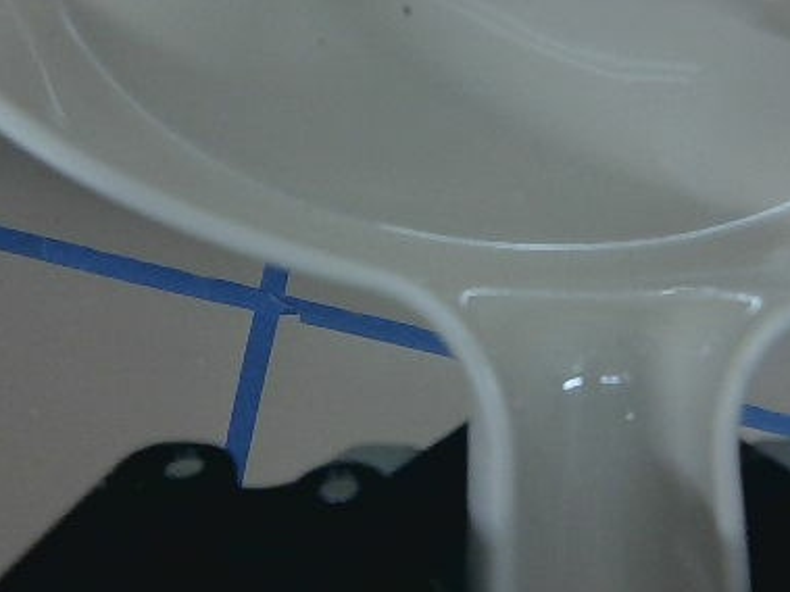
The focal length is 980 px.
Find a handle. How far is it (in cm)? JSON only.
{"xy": [605, 501], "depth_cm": 10.8}
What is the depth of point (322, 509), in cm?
9.6
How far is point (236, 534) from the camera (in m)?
0.09
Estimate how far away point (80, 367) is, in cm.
37.7
